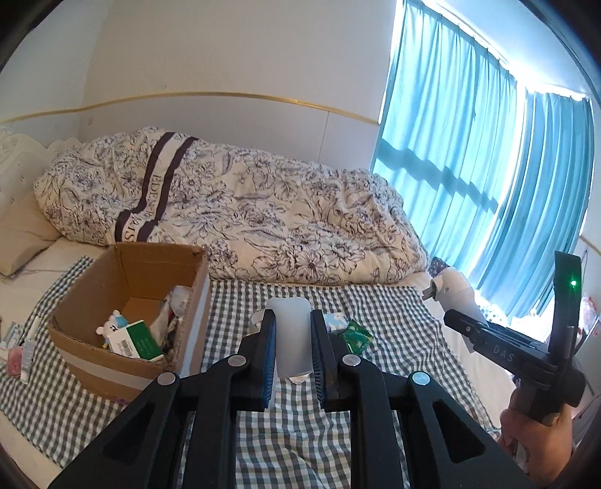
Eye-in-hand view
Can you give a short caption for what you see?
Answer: Gripper over a bed with a cardboard box
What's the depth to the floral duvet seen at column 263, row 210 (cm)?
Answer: Around 73.9 centimetres.
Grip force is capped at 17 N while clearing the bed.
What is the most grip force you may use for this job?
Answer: 17 N
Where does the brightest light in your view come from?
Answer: The window on the right
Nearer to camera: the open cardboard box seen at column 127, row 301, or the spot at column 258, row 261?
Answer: The open cardboard box seen at column 127, row 301 sits closer.
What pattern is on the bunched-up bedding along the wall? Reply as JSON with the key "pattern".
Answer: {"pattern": "floral"}
